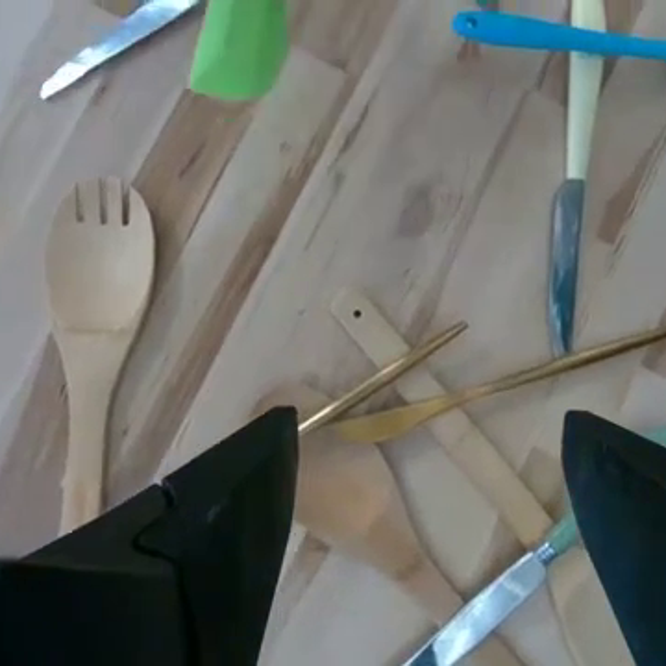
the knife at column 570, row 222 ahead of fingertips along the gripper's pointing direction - 0.26 meters.
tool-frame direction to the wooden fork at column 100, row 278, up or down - Down.
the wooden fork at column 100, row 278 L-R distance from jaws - 0.16 meters to the left.
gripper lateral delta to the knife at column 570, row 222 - 0.10 meters to the right.
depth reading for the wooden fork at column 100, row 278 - 0.33 meters.
